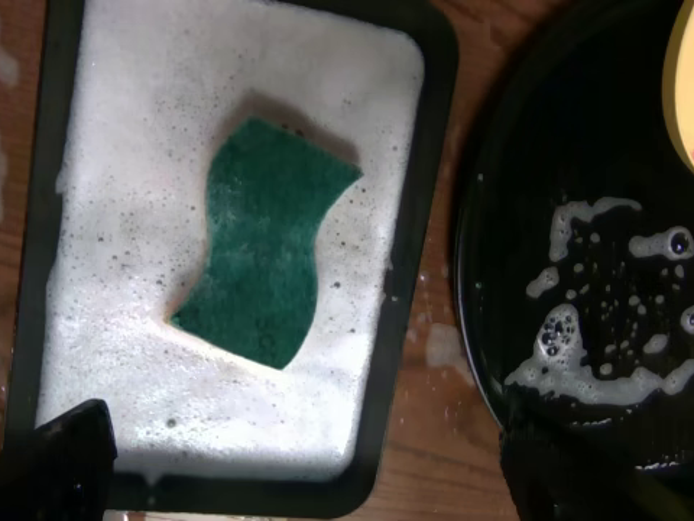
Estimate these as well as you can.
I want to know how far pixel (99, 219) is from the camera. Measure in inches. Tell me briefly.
Roughly 8.9 inches.

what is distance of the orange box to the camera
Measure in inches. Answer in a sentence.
I'd need a view that shows the orange box, and this one doesn't.

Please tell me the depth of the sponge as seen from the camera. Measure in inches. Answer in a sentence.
The depth is 9.4 inches.

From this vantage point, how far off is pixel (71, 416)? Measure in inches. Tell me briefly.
Roughly 3.1 inches from the viewpoint.

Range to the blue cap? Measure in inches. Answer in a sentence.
No blue cap in view, so I can't say.

